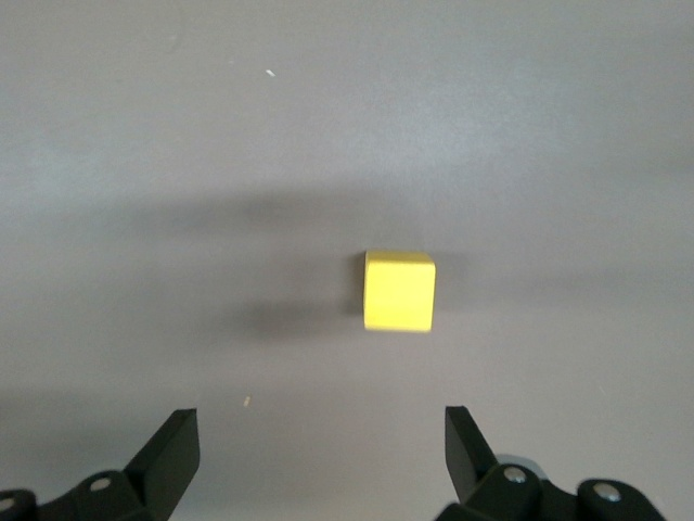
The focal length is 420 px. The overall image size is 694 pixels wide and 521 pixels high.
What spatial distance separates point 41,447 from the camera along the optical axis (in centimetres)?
38.9

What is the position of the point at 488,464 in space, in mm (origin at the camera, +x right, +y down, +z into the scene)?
(38, 55, 114)

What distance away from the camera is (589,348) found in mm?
355

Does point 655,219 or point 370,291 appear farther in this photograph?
point 655,219

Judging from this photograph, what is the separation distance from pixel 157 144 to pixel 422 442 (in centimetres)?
33.8

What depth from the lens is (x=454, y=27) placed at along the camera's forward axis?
0.307 metres

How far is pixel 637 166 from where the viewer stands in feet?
1.060

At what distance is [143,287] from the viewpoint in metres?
0.354

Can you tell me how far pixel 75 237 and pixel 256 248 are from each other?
15.3 cm

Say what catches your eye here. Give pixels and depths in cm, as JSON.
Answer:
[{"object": "block", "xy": [399, 290], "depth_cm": 29.7}]

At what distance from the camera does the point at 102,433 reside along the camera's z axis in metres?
0.385

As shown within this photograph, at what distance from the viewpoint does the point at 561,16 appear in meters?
0.303

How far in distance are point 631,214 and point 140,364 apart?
0.431 m

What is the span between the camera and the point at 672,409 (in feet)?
1.194

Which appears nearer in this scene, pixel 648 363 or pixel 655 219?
pixel 655 219

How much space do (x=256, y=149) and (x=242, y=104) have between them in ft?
0.114

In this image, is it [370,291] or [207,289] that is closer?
[370,291]

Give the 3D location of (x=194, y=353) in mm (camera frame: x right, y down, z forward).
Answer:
(-136, 80, 365)
